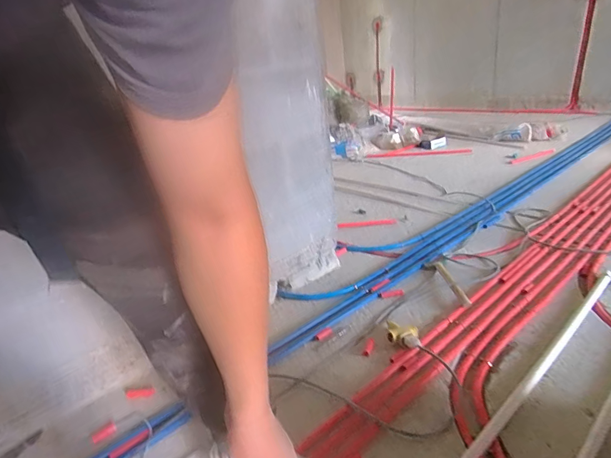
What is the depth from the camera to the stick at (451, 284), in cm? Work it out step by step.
Edges: (436, 262), (469, 306)
Real span parallel to the image plane ≈ 19.1 cm
Span in the image = √((469 − 436)² + (306 − 262)²) = 55 px
Focal length ≈ 400 px
Distance from the camera = focal length × real span / span in the image = 400 × 19.1 / 55 = 138.9 cm
